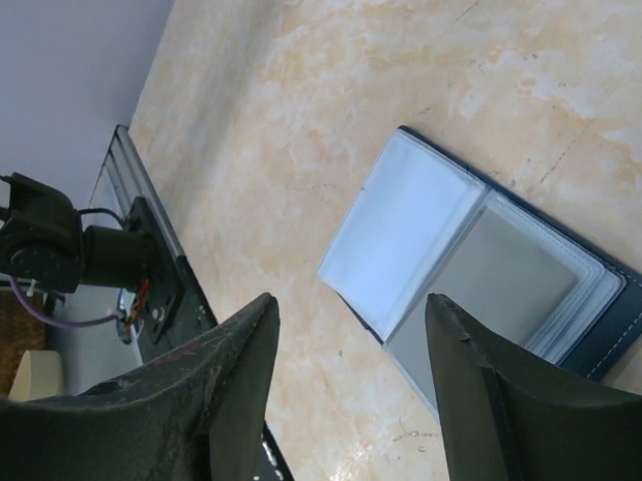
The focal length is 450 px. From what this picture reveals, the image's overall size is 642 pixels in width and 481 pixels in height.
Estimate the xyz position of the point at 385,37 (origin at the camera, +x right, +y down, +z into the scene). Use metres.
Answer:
(0.041, -0.129, 0.280)

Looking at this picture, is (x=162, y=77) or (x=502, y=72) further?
(x=162, y=77)

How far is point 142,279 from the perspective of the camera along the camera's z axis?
492 mm

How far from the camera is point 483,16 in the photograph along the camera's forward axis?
0.224 meters

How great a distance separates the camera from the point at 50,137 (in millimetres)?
691

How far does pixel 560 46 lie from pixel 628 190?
7.5cm

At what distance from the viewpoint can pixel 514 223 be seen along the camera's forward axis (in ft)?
0.595

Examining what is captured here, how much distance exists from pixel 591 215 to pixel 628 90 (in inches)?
2.03

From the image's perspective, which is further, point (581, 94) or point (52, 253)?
point (52, 253)

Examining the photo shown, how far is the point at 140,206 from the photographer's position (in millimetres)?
552

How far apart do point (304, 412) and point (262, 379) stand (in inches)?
6.92

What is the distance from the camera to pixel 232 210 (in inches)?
15.82

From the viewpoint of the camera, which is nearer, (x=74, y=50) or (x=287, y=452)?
(x=287, y=452)

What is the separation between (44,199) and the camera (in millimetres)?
439

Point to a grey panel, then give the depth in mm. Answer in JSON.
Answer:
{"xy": [517, 274], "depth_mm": 177}

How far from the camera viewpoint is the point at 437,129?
0.774 ft

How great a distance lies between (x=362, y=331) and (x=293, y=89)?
20.2 cm

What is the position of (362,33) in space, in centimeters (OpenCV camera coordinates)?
(2.9, -13.9, 29.8)
